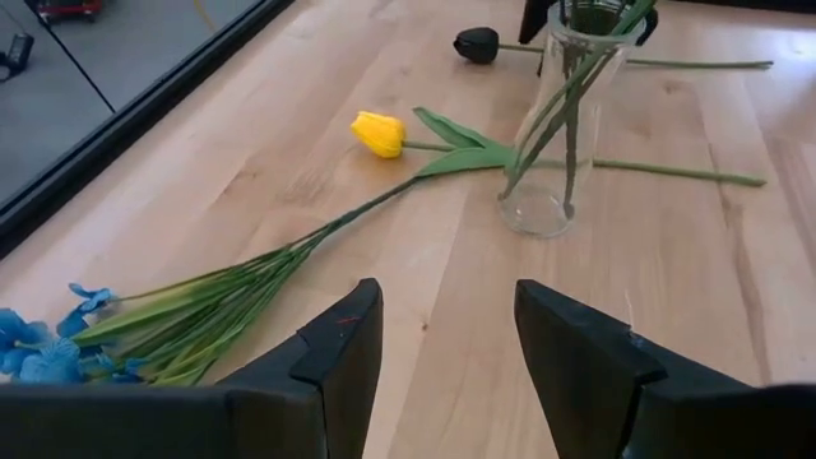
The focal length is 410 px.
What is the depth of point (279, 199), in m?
0.323
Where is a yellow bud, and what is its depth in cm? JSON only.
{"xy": [378, 134], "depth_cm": 33.2}
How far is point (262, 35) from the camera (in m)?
0.496
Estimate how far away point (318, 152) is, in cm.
35.7
